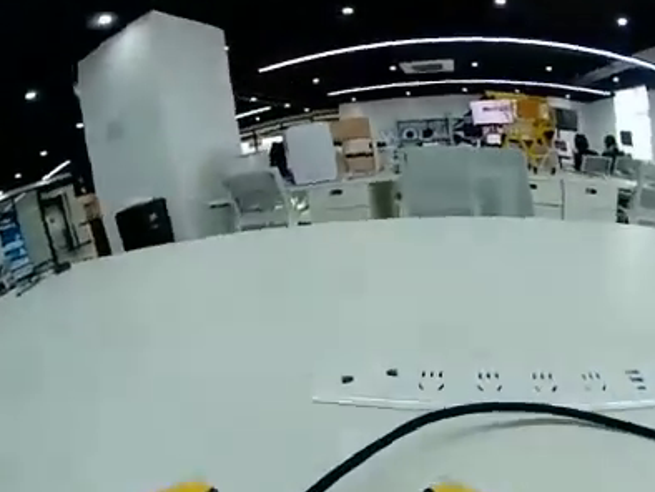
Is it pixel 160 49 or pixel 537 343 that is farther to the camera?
pixel 160 49

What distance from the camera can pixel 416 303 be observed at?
1.180ft

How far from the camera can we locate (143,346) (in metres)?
0.354

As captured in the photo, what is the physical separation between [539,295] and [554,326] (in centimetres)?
7.4

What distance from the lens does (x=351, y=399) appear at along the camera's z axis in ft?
0.733

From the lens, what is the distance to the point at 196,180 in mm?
2633

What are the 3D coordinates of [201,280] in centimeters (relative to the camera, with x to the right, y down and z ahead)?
(-21.2, 5.3, 56.7)

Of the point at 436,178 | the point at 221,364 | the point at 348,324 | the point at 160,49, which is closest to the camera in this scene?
the point at 221,364

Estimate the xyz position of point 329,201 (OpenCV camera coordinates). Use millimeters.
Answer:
(16, -277, 2188)

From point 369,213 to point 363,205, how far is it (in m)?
0.066

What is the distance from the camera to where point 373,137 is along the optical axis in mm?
2898

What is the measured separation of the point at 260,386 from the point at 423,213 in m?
1.067

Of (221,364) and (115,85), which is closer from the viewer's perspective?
(221,364)

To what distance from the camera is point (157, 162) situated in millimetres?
2409

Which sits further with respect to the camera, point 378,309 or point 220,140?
point 220,140

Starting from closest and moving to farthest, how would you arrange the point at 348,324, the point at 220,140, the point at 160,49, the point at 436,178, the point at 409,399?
1. the point at 409,399
2. the point at 348,324
3. the point at 436,178
4. the point at 160,49
5. the point at 220,140

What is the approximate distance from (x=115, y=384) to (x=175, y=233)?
247.0 centimetres

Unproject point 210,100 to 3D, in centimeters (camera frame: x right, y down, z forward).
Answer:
(-100.5, -134.0, 283.0)

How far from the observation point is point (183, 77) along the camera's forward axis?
248.5 cm

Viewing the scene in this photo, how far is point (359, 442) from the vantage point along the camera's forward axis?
0.600 ft

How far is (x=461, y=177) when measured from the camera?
1.164 metres

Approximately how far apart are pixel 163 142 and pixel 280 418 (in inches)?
102.77

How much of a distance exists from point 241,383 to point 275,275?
27.4 cm
